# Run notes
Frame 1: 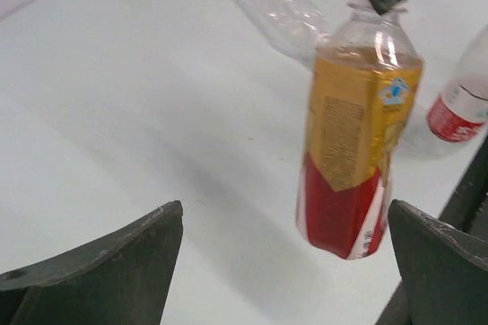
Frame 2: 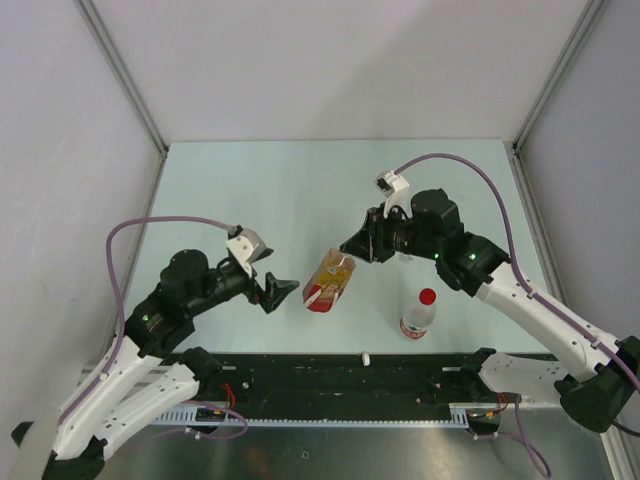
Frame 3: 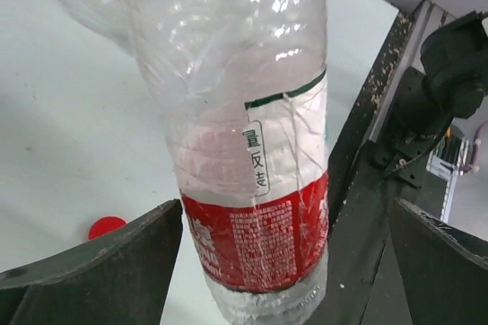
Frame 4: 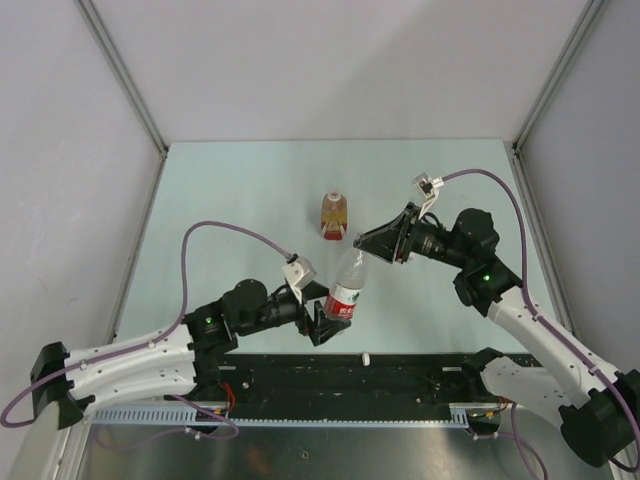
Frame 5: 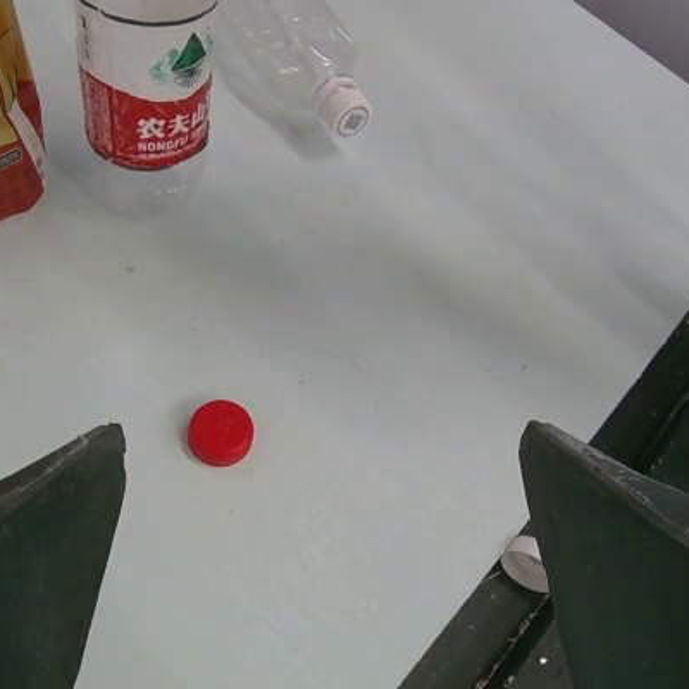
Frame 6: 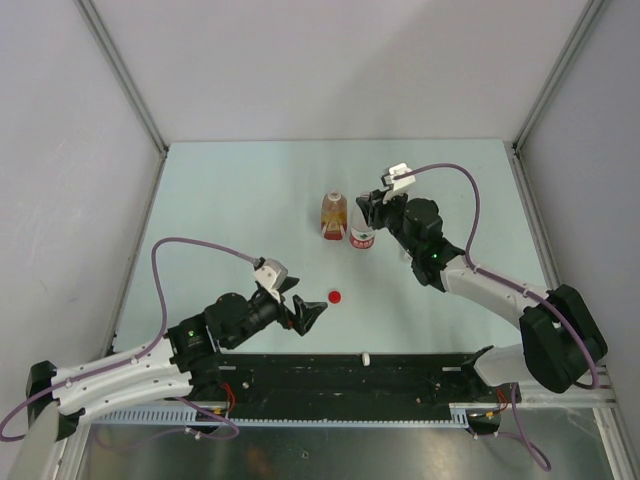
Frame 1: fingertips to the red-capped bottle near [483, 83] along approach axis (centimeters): 19.2
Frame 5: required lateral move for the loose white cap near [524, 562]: right
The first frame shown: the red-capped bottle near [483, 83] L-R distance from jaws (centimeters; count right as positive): 18.8
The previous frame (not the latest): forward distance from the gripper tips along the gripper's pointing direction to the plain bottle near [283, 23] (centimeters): 40.8
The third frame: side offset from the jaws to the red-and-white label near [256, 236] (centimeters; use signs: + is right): -1.0
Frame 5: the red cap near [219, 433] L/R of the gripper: left
